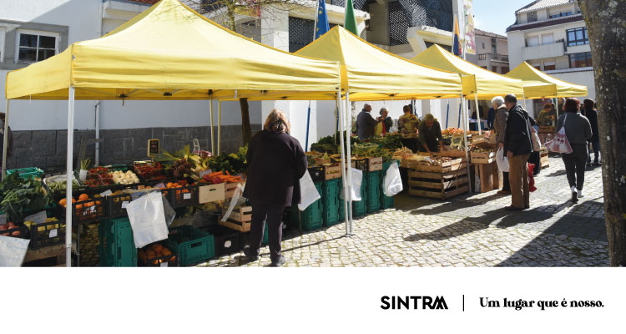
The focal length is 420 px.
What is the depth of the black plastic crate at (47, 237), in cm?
401.6
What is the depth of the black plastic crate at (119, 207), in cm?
446.9
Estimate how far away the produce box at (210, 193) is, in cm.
516.8
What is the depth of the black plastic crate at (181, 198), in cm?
498.0
